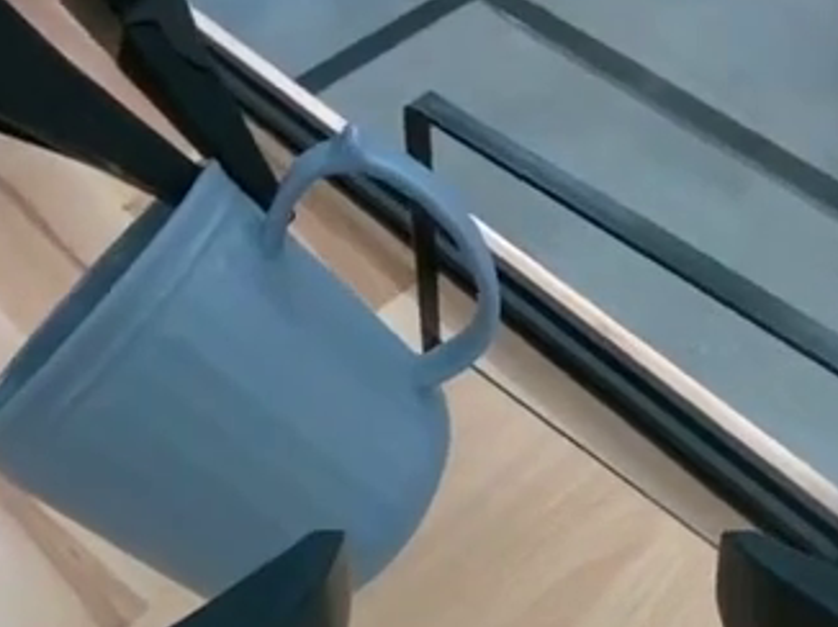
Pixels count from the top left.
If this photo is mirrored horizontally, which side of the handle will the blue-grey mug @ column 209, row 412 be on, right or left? right
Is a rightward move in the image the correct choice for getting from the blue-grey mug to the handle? yes
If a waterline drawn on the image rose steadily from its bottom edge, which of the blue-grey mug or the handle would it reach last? the handle
